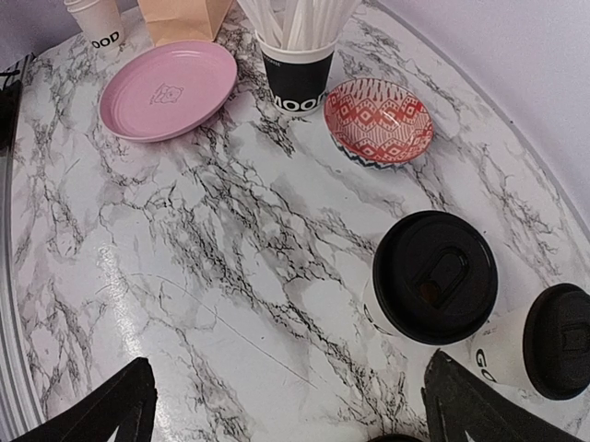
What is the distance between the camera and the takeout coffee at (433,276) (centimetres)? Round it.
17 cm
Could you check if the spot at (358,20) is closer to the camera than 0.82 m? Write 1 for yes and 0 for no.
1
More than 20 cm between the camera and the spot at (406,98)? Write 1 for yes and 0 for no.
1
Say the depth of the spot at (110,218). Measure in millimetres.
325 mm
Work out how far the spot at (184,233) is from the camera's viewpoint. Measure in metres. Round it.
0.32 m
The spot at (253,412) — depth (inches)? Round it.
10 in
